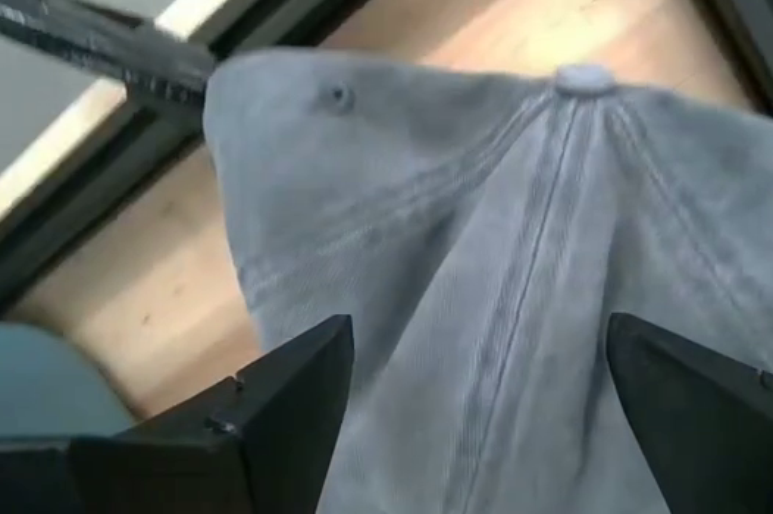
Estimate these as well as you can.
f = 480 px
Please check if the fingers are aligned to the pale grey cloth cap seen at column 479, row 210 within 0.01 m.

nope

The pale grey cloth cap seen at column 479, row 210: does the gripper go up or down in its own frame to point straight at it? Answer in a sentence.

In the gripper's frame, the vertical direction toward the pale grey cloth cap seen at column 479, row 210 is up.

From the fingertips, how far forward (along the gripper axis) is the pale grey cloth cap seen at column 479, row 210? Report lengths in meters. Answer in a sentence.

To be level with the pale grey cloth cap seen at column 479, row 210, the gripper must still advance 0.023 m.

